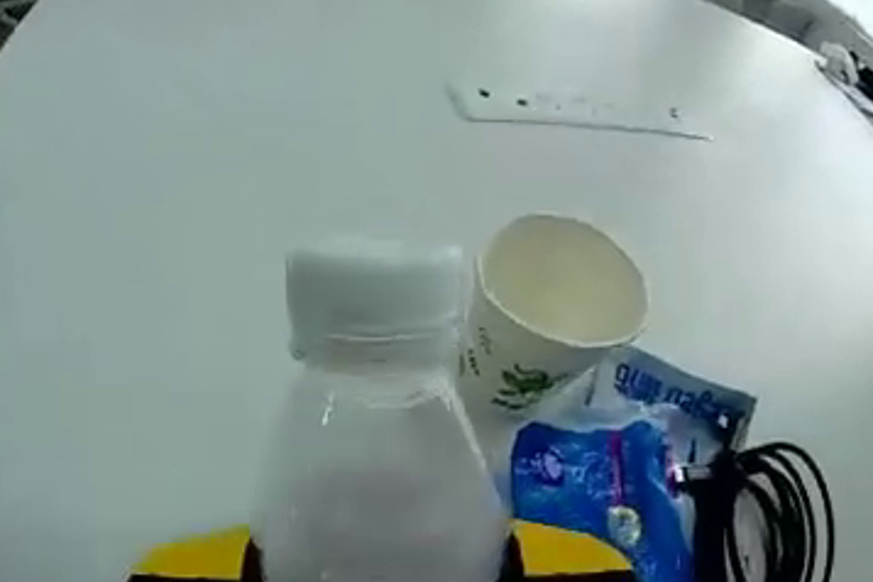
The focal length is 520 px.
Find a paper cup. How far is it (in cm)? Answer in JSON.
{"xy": [558, 297], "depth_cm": 20.6}
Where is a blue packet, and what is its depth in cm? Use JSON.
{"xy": [588, 480], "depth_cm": 19.6}
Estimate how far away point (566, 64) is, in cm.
48.0
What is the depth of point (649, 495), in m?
0.183
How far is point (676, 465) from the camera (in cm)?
21.6
